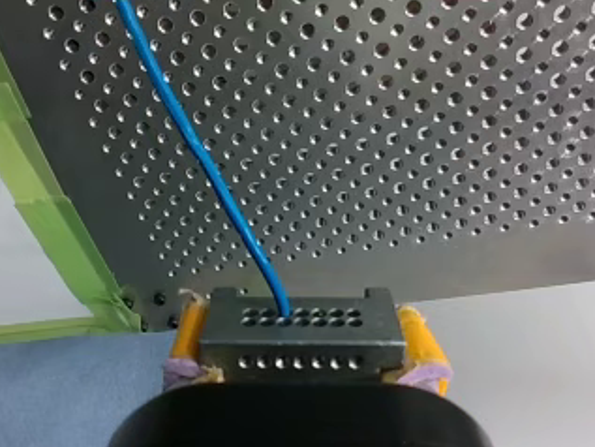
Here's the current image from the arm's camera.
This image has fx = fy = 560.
Input: Depth of the perforated table at (x=475, y=139) from the viewer? Use mm.
Output: 373
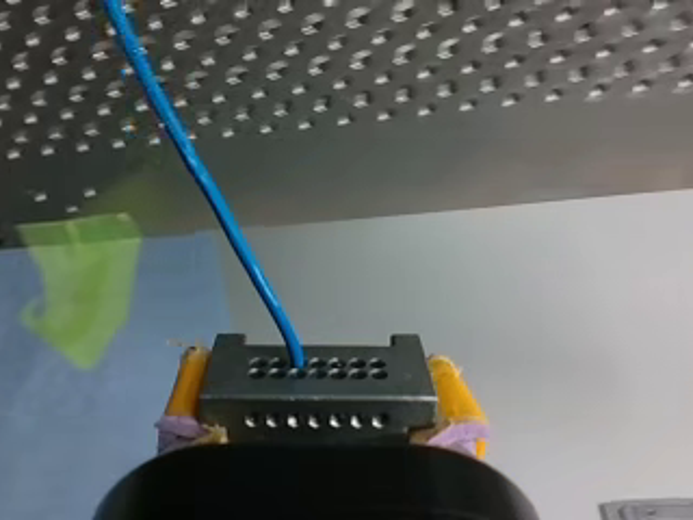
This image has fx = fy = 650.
Input: Depth of the dark grey connector at (x=315, y=388) from the viewer? Use mm.
Output: 113
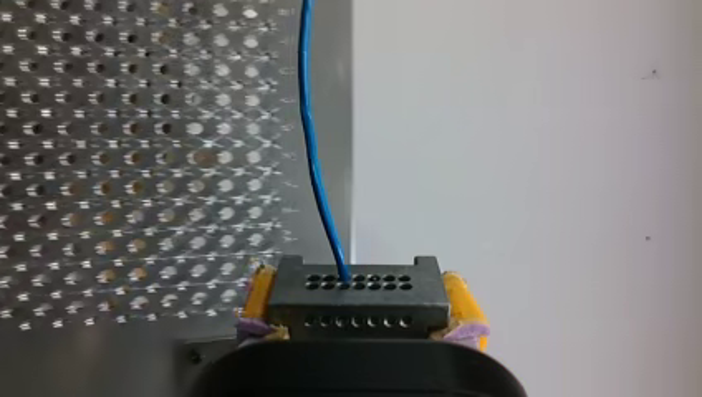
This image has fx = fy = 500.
Input: Depth of the spot at pixel (x=277, y=95) from the viewer? Use mm.
Output: 356
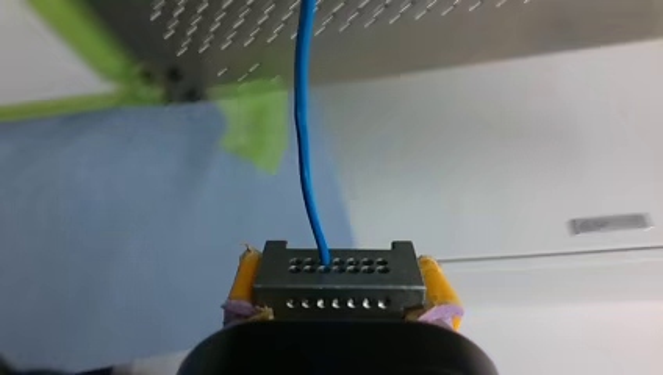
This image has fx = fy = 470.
Input: Depth of the spot at pixel (x=615, y=111) from the viewer? Use mm.
Output: 754
